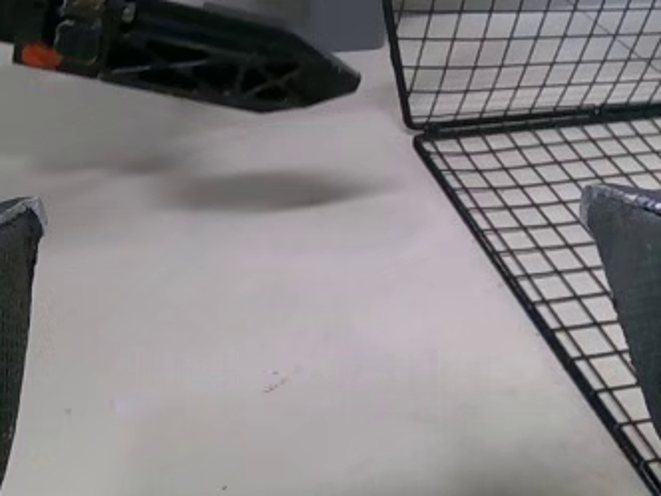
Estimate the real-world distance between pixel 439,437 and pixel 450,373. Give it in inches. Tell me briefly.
About 1.0 inches, straight-line.
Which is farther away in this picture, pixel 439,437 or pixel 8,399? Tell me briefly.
Pixel 439,437 lies farther out.
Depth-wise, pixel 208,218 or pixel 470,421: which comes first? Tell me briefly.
Pixel 470,421, it seems.
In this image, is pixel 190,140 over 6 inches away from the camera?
yes
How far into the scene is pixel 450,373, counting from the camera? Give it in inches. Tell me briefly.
About 9.5 inches.
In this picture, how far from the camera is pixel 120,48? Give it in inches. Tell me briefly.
Estimated at 8.7 inches.
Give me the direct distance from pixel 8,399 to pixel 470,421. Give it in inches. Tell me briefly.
Just about 6.4 inches.
